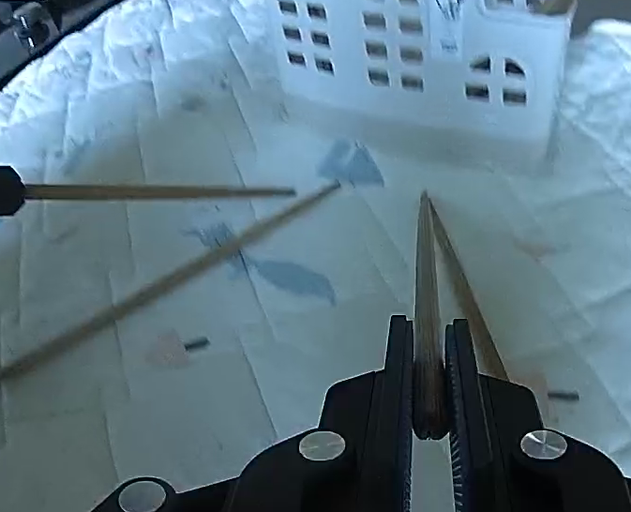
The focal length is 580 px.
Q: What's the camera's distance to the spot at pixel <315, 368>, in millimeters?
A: I'd estimate 274mm.
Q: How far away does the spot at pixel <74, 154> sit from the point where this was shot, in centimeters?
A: 42.2cm, roughly.
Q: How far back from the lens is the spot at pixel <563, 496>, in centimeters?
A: It's about 6.4cm away.
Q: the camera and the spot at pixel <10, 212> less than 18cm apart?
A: no
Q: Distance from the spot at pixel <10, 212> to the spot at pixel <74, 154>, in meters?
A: It comes to 0.200m.
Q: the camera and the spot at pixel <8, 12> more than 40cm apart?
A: yes
